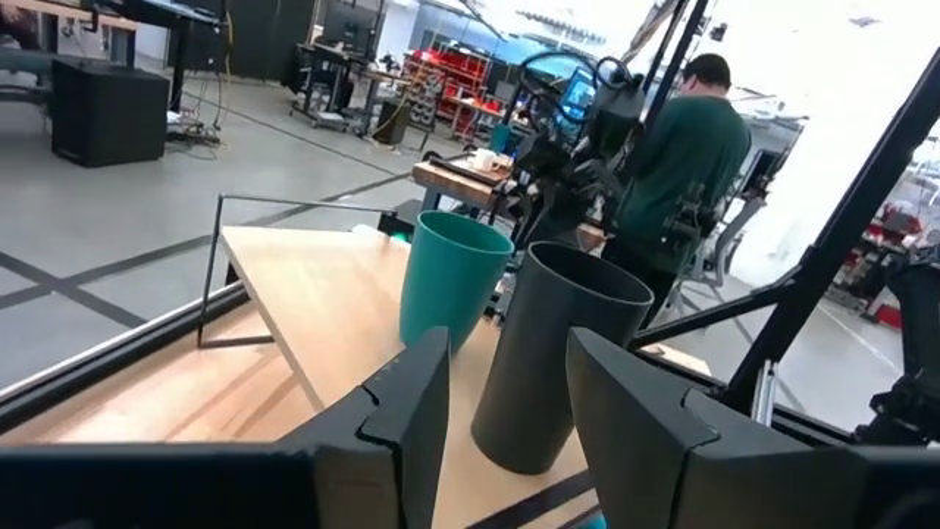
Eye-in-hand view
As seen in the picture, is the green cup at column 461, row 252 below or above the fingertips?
Above
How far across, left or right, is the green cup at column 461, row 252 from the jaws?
Left by 0.7 inches
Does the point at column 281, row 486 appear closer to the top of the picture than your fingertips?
No
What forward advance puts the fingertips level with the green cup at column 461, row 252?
Around 8.7 inches
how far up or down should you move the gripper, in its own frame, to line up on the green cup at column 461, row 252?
Down by 1.9 inches
